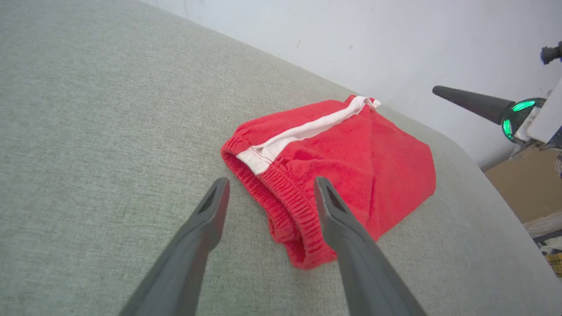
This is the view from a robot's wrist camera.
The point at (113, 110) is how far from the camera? Roughly 167 mm.
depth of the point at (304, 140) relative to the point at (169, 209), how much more Roughly 58 mm.
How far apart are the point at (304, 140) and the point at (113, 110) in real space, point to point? My estimate is 159 mm.
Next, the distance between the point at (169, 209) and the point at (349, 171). Roughly 144 mm.
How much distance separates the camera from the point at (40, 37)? About 185 mm from the camera.
